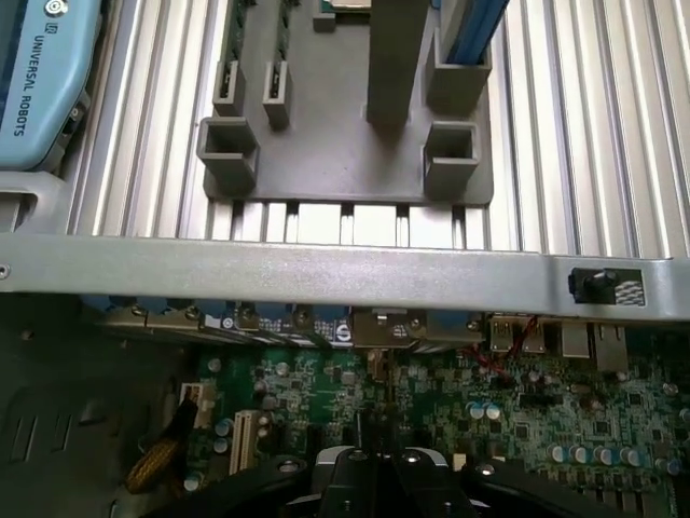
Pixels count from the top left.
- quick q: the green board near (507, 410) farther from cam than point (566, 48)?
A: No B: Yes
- A: No
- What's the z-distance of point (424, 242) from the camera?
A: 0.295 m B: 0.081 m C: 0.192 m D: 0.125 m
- A: 0.295 m
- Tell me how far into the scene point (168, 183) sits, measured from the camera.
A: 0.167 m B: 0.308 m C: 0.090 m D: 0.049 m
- B: 0.308 m
